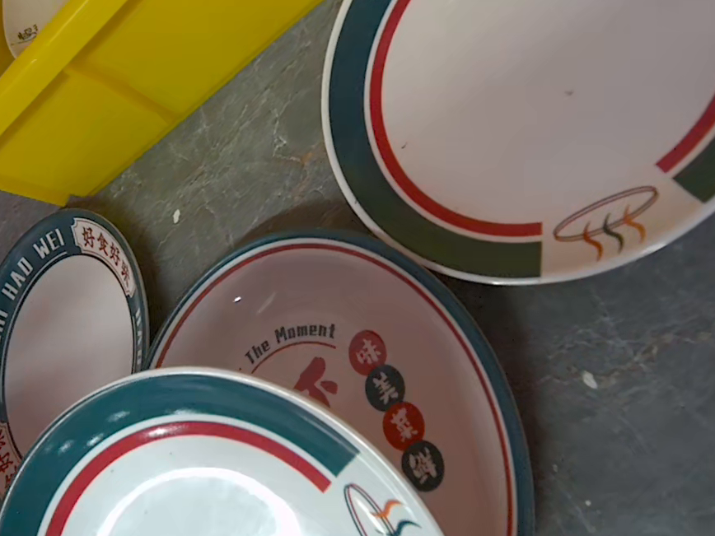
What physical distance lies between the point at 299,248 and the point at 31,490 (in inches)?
5.38

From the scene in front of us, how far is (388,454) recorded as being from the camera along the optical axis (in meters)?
0.230

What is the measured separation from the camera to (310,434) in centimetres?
15.6

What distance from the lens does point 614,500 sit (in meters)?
0.199

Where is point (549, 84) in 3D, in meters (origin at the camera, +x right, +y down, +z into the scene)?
(0.074, -0.068, 0.230)

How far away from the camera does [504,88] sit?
238 millimetres

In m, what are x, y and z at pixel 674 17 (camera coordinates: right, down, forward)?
(0.111, -0.083, 0.212)

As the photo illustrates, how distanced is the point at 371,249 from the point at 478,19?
0.342 ft

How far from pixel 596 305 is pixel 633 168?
47 millimetres

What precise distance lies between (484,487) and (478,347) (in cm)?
4.8

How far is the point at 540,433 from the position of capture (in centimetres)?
21.3

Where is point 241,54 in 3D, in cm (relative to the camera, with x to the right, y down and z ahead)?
(-6.5, -10.9, 30.3)

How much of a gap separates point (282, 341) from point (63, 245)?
18.8cm

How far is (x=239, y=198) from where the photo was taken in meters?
0.301

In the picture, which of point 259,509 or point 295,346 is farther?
point 295,346

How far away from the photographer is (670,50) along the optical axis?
0.691 ft

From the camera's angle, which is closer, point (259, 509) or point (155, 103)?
point (259, 509)

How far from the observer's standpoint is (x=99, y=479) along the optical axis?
0.175 meters

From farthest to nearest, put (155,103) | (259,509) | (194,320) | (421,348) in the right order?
(155,103) → (194,320) → (421,348) → (259,509)

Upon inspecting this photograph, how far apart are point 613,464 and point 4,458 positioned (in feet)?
1.150

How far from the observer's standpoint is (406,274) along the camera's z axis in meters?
0.223

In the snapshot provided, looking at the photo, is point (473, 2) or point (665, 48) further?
point (473, 2)

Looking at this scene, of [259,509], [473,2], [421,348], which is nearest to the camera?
[259,509]
